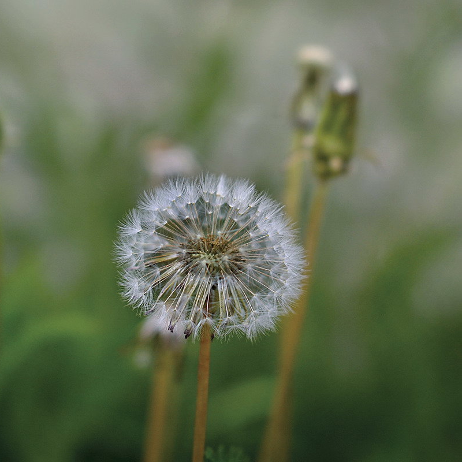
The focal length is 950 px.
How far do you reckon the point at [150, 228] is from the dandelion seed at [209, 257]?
My estimate is 0.9 inches.

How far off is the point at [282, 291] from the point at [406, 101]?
They're about 8.9 inches apart.

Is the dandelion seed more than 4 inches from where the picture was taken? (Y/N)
Y

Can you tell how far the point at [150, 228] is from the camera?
Close to 9.1 inches.

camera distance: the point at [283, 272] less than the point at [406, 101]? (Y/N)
Y

